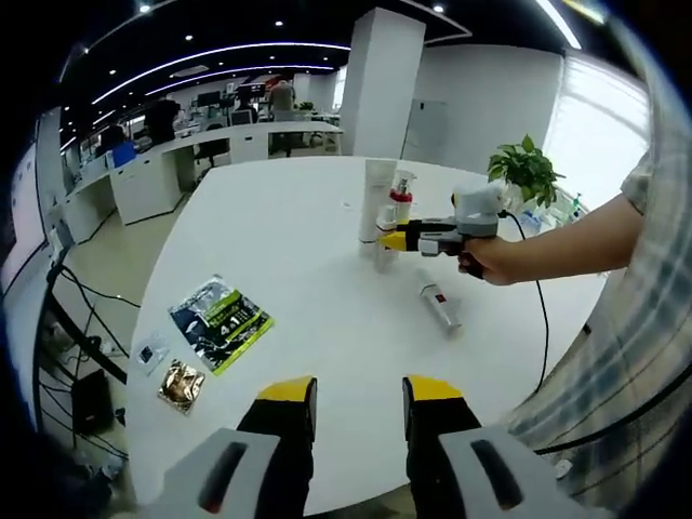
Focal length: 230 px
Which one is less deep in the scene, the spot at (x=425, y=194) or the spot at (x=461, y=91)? The spot at (x=425, y=194).
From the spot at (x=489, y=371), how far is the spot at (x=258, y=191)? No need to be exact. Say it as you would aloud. Seven hundred twenty-six millimetres.
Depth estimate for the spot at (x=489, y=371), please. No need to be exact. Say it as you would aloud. Two hundred seventy-six millimetres.
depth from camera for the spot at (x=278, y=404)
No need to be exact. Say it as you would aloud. Seventy-eight millimetres.
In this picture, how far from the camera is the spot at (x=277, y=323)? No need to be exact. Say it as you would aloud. Three hundred three millimetres.
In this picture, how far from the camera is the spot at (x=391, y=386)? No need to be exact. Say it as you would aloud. Two hundred fifty-five millimetres.
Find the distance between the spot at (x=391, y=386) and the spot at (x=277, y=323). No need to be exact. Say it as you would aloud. One hundred seventy-six millimetres.
